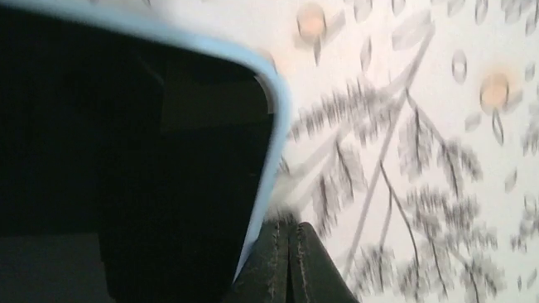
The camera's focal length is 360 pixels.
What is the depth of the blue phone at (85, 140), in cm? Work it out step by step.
Real size ≈ 5.2 cm
Opposite edges: (62, 231), (119, 12)
Size in the image = √((119 - 62)² + (231 - 12)²) = 226 px
Depth = focal length × real size / size in the image = 360 × 5.2 / 226 = 8.3 cm
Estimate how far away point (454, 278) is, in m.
0.110
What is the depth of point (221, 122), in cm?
8.5
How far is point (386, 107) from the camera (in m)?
0.093
